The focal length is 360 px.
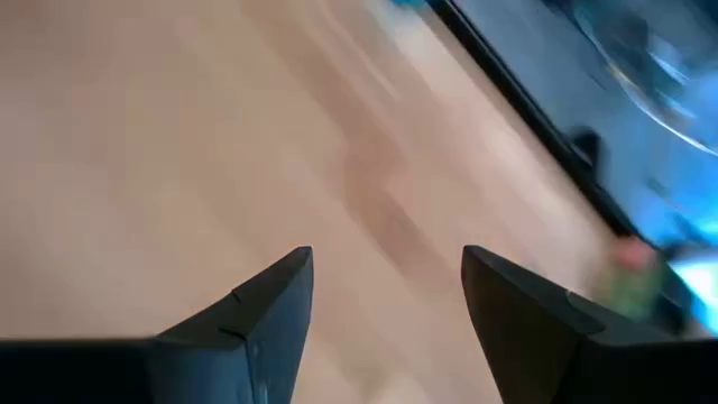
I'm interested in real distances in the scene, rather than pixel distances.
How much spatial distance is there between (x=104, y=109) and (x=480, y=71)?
410 millimetres

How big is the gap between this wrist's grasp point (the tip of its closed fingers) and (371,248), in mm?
212

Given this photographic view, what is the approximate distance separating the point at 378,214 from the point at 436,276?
0.08 meters

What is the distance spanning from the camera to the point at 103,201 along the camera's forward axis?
0.25 metres

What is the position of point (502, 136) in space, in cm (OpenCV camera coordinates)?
(17.6, -7.6, 44.0)

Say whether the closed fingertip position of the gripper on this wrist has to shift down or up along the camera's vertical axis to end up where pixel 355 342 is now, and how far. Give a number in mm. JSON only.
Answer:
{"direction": "down", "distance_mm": 94}

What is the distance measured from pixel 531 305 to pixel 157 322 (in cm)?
24.0

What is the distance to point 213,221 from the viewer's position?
0.898ft

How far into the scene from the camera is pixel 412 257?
0.33 m

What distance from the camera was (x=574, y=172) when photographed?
1.560 feet

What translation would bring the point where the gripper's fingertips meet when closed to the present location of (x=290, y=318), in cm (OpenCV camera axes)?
(-2.4, 0.6, -3.2)

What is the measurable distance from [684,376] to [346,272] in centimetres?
26.5

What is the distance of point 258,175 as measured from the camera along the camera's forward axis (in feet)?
0.98

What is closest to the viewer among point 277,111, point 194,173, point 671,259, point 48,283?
point 48,283

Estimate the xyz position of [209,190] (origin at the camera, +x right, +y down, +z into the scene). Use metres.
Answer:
(-0.113, -0.007, 0.280)

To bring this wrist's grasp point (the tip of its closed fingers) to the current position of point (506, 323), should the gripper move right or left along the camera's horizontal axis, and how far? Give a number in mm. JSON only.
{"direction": "right", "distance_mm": 25}

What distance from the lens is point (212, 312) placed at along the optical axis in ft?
0.21

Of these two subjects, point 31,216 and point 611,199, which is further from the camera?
point 611,199

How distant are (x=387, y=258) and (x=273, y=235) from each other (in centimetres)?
10.2

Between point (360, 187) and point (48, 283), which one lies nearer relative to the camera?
point (48, 283)

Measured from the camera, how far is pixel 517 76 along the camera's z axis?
49.0 centimetres

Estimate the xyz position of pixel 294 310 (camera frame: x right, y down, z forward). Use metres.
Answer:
(-0.013, 0.024, 0.080)

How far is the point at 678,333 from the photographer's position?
0.43 meters

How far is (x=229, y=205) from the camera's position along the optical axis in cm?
28.2

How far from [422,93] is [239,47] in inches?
7.75

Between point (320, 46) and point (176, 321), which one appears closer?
point (176, 321)

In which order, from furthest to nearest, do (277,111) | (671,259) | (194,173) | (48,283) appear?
(671,259) → (277,111) → (194,173) → (48,283)
